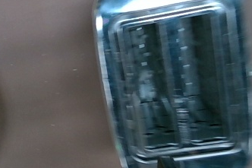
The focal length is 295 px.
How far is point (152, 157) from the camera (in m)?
0.328
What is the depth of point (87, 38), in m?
0.490
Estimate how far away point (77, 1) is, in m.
0.480
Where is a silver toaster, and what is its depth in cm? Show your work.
Position in the image: (175, 77)
Edge pixels: (115, 141), (243, 9)
Span in pixels = sqrt((243 - 115)^2 + (141 - 9)^2) = 184 px
True span: about 19.5 cm
Depth = focal length * true span / span in pixels = 295 * 19.5 / 184 = 31.3 cm
